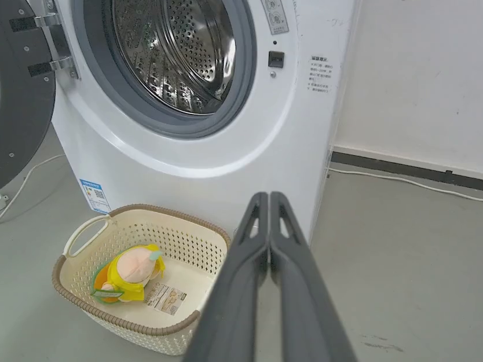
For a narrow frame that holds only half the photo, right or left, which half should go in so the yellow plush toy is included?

Left

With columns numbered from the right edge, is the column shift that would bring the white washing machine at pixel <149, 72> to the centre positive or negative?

Negative

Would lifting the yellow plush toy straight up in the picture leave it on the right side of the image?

No

